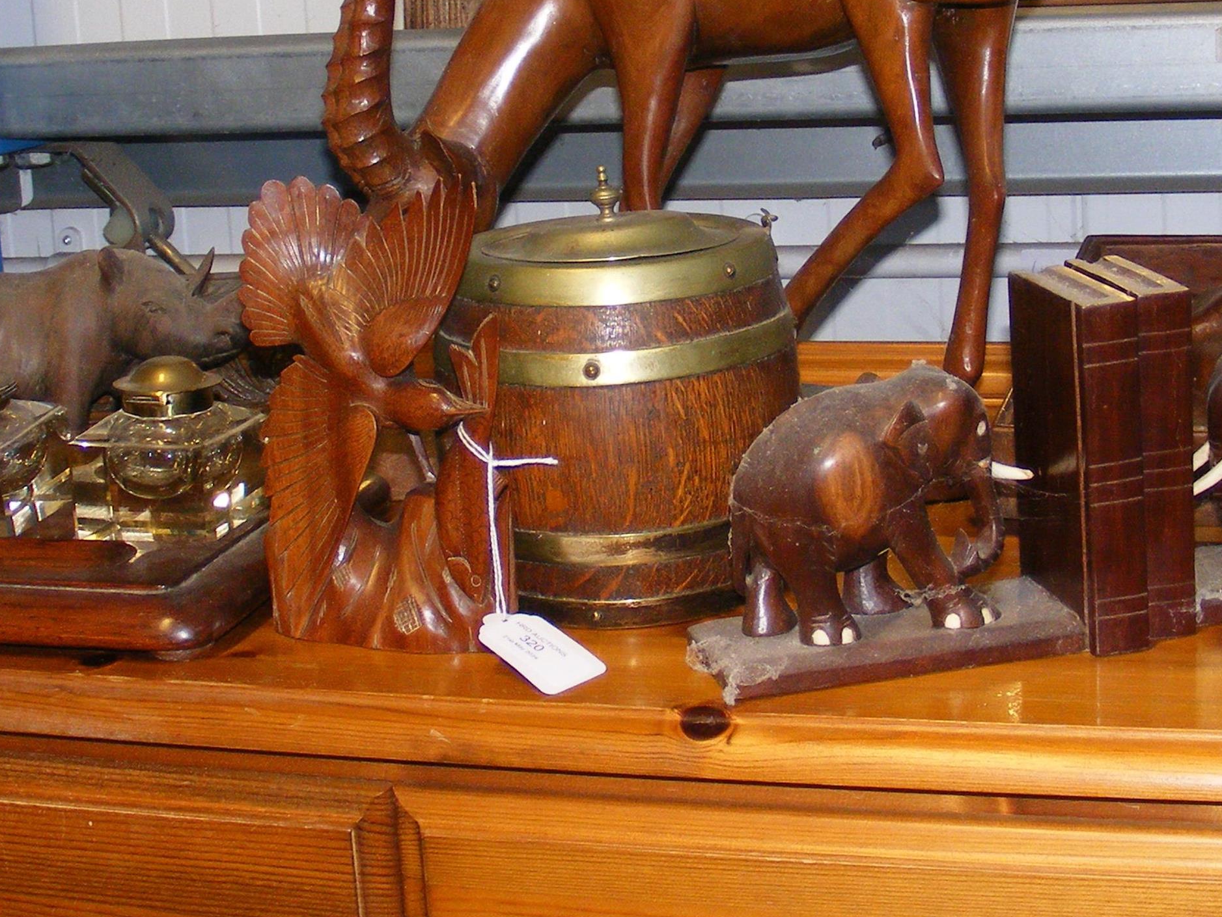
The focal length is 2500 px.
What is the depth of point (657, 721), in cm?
104.2
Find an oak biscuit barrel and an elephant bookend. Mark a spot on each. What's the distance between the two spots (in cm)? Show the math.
Oak biscuit barrel: pixel (629, 401), depth ~ 110.3 cm
Elephant bookend: pixel (864, 523), depth ~ 105.1 cm
Gap in the image plane ~ 11.0 cm
Depth gap = 110.3 - 105.1 = 5.2 cm
Straight-line distance = sqrt(gap in the image plane**2 + depth gap**2) = sqrt(11.0**2 + 5.2**2) = 12.2 cm
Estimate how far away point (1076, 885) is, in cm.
101.0
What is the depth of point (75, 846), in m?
1.120
